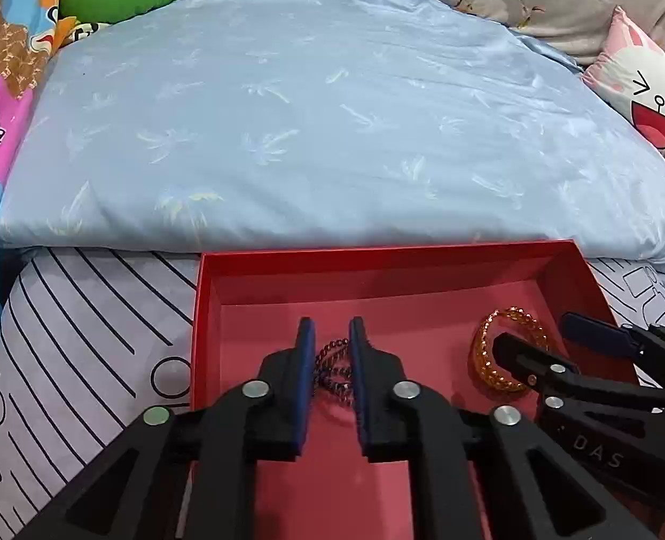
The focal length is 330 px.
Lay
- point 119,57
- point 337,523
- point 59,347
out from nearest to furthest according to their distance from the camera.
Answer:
point 337,523 < point 59,347 < point 119,57

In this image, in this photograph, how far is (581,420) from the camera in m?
0.077

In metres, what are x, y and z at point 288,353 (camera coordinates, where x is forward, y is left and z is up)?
(0.097, 0.013, -0.026)

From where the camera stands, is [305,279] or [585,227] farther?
[585,227]

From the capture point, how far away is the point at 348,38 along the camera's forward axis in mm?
383

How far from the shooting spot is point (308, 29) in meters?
0.387

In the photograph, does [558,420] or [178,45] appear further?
[178,45]

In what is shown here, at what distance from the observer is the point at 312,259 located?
0.160 m

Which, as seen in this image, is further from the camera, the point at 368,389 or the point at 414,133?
the point at 414,133

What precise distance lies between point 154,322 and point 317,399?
4.06 inches

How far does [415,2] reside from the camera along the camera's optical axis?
59.1 cm

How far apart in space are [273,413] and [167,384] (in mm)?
113

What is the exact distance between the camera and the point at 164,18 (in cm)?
40.1

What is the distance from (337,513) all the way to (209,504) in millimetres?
118

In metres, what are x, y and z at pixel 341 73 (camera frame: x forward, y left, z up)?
(0.301, -0.010, 0.204)

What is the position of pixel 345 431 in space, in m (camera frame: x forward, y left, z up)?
(0.153, -0.006, -0.082)

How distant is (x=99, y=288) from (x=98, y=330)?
3.0 cm

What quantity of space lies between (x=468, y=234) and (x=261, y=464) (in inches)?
7.09

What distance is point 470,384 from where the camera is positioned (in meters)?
0.174

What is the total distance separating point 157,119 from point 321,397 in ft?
0.772

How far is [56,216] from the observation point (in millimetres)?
157

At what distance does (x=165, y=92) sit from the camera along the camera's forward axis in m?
0.244

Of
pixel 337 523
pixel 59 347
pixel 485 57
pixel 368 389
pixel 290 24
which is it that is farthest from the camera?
pixel 485 57
